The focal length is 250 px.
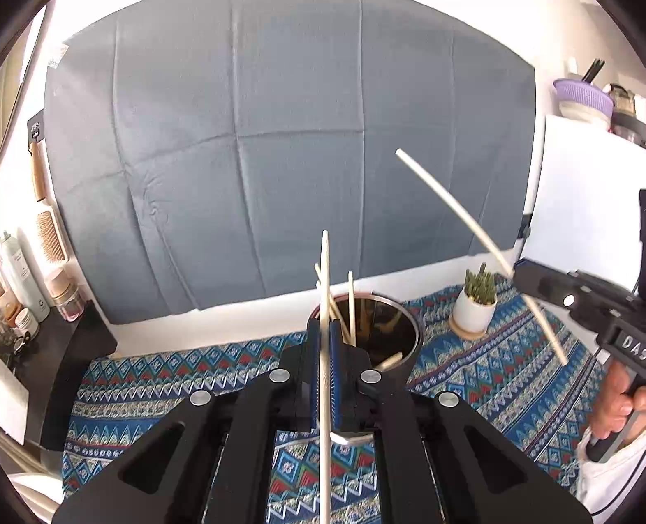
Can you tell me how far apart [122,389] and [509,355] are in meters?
0.685

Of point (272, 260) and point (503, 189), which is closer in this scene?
point (272, 260)

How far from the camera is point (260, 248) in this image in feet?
1.451

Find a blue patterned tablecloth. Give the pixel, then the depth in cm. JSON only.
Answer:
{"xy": [508, 366], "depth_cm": 32.8}

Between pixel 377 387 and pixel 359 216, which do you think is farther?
pixel 359 216

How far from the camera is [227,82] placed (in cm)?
28.9

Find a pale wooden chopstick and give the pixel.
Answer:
[324, 276]

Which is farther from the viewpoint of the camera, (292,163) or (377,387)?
(292,163)

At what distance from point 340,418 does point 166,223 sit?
0.420 metres

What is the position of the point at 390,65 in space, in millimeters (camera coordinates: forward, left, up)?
(336, -119, 347)

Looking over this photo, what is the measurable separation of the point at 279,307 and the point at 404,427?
479 millimetres

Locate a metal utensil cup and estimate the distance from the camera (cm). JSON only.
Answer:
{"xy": [399, 325], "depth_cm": 24.9}

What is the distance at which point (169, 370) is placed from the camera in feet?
1.110

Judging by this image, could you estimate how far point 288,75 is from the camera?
31.0cm

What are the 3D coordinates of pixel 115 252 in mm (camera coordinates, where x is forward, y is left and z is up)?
(354, 385, 19)

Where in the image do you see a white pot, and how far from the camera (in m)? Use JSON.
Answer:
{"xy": [475, 309], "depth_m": 0.371}

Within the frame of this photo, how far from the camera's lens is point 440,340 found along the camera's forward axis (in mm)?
394

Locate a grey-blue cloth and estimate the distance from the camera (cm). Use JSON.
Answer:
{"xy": [282, 141], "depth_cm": 36.1}

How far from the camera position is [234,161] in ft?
1.162

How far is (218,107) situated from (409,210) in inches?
15.87

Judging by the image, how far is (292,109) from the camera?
340 millimetres

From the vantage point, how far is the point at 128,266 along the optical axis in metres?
0.376
